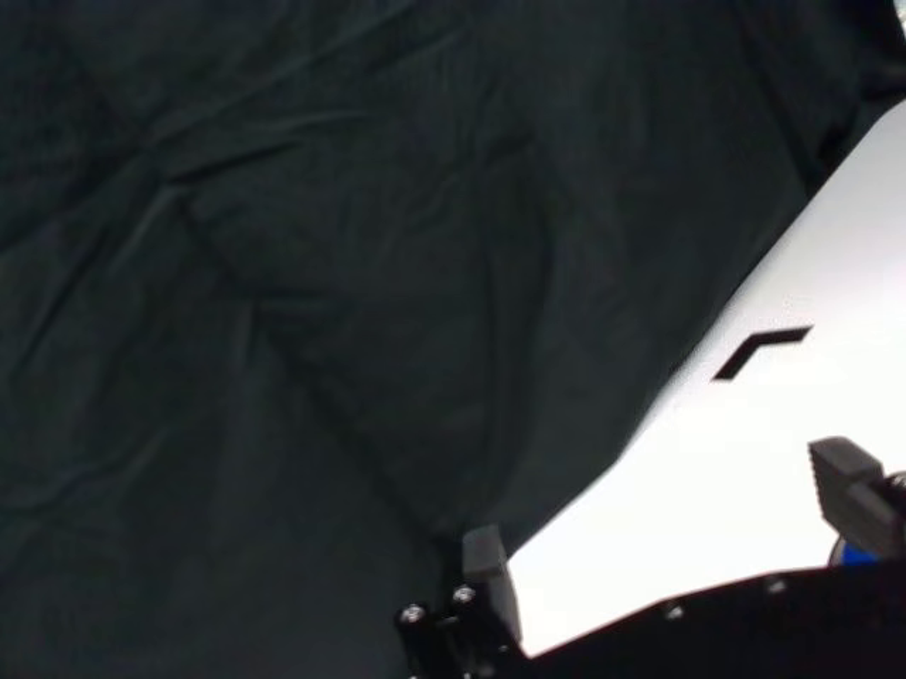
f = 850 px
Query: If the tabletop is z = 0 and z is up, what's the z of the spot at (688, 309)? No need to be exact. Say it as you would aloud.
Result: three centimetres
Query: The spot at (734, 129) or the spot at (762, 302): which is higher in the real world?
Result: the spot at (734, 129)
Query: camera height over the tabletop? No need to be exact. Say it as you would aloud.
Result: twenty-three centimetres
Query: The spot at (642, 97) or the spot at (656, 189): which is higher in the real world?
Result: the spot at (642, 97)
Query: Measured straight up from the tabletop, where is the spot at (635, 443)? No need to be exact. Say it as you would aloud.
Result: zero centimetres
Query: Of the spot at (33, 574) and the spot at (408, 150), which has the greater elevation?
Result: the spot at (408, 150)
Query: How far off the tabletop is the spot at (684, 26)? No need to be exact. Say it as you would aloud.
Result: sixteen centimetres
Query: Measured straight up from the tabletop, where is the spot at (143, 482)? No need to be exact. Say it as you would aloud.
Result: sixteen centimetres
